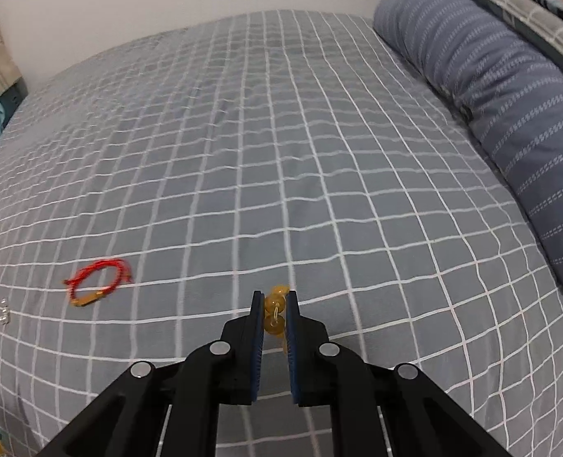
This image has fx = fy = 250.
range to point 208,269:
22.2 cm
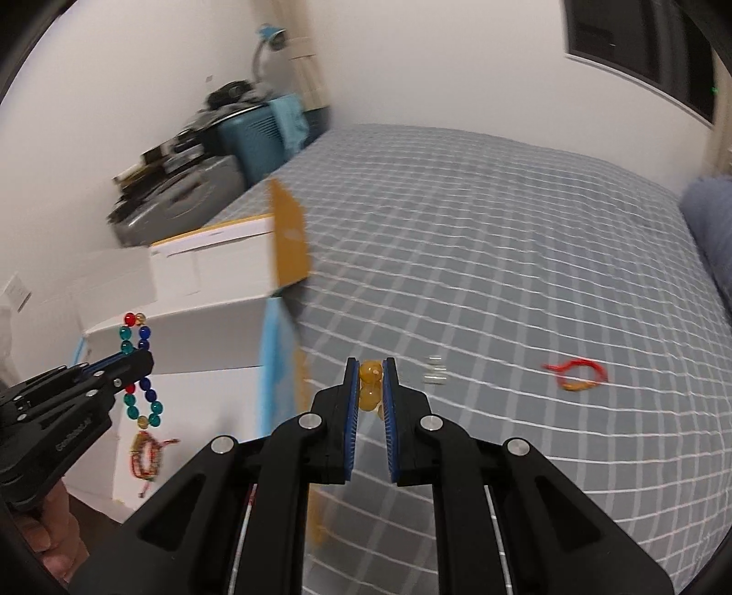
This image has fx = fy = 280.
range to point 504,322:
36.1 cm
